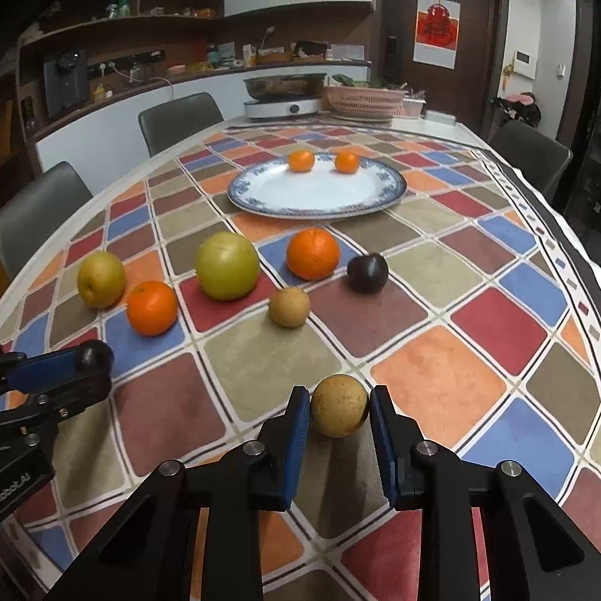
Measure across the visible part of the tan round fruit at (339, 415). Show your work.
Physical span ≈ 2.8 cm
Opposite edges: (339, 374), (339, 438)
Span in pixels = 438 − 374 = 64 px
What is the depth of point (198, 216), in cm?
28.2
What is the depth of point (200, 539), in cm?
9.5
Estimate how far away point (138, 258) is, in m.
0.233
